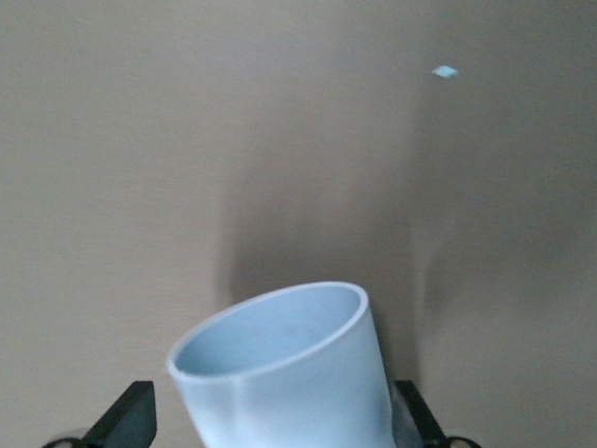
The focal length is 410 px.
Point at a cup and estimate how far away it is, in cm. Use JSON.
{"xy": [279, 377], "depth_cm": 12.5}
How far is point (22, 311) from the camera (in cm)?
19.7
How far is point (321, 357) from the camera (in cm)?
12.9
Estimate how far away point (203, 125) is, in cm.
18.0
